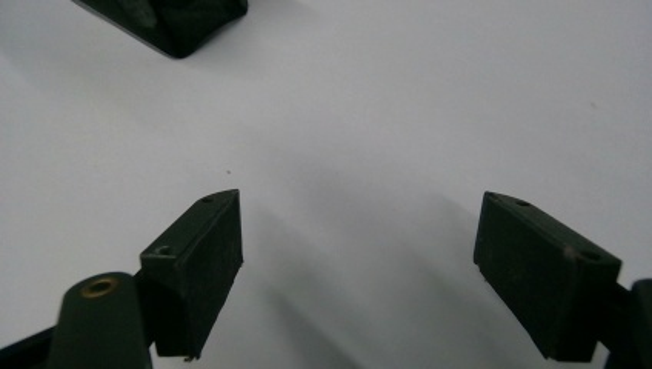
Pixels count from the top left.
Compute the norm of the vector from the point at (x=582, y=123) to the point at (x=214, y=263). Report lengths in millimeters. 156
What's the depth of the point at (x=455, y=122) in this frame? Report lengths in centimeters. 14.5
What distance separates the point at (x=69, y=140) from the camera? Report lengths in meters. 0.153
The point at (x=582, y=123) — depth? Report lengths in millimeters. 141
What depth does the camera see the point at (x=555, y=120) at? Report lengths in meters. 0.143
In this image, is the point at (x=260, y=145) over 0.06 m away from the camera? Yep.
